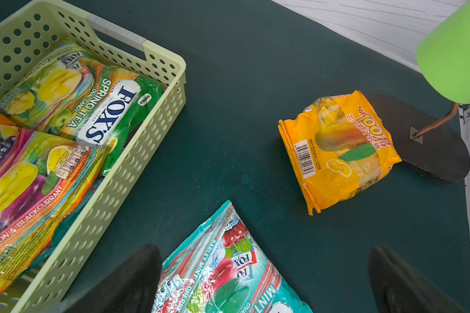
Input: Given the gripper's current pointing direction, how far ahead of the fingertips is the yellow mango candy bag at pixel (337, 140)?
(A) 23.9 centimetres (B) 12.6 centimetres
Output: A
Input: Going 14 centimetres along the direction the fingers point: short of the basket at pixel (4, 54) still?
(A) No (B) Yes
Output: B
Input: The basket: left or right of the hand?
(A) left (B) right
Output: A
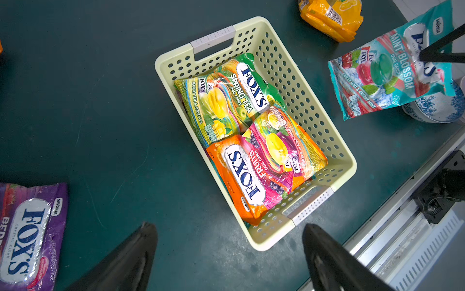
Input: Given the gripper's current pointing direction, how far ahead of the fingertips is the basket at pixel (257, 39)?
(A) 55.8 centimetres (B) 16.1 centimetres (C) 30.0 centimetres
Output: C
Input: The basket: left or right of the hand?
(A) right (B) left
Output: A
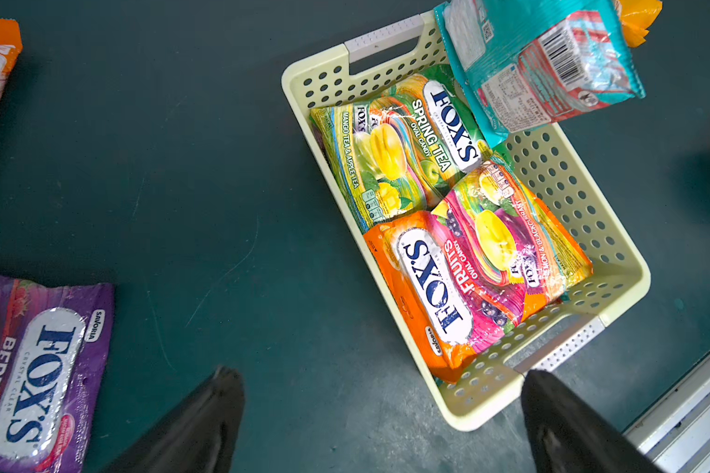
Input: Given the gripper's current pointing direction, how far ahead of the fingertips is the purple candy bag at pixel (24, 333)?
(A) 10.7 centimetres (B) 18.0 centimetres
Output: A
Input: The purple candy bag: left or right of the hand?
(A) right (B) left
Output: B
